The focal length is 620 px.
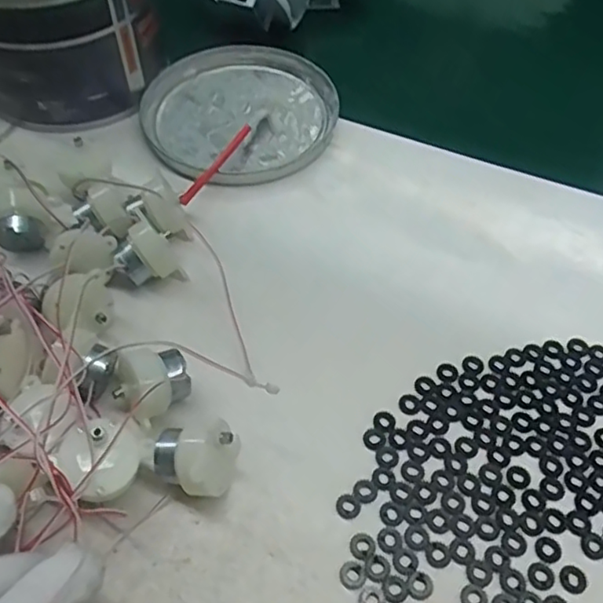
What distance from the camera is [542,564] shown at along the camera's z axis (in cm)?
25.6

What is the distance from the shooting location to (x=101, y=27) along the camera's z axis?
376 mm

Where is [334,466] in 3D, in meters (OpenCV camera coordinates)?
(0.015, 0.075, 0.280)

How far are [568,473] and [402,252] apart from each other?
0.472 ft

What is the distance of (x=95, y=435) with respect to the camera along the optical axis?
253 millimetres

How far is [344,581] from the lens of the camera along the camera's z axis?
0.826 ft

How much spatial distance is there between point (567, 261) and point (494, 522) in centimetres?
16.0

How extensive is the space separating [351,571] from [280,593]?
0.098 feet

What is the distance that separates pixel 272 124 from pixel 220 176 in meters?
0.066

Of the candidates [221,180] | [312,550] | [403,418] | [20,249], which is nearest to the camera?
[312,550]

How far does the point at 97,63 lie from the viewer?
393 millimetres

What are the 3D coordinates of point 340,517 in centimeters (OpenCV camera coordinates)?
(1.7, 9.3, 26.7)

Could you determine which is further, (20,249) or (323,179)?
(323,179)

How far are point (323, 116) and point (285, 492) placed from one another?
25.9 centimetres

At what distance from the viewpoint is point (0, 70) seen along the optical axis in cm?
38.7

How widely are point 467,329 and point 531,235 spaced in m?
0.081

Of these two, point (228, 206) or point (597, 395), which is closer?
point (597, 395)

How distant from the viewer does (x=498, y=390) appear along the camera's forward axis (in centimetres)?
30.3

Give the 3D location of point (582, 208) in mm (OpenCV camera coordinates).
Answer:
(169, -56, 371)

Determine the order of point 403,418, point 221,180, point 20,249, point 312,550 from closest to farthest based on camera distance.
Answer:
point 312,550 < point 403,418 < point 20,249 < point 221,180

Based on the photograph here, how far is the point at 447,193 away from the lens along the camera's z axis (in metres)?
0.377

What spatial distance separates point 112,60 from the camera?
0.396 meters

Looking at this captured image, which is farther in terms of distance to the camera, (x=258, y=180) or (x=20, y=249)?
(x=258, y=180)
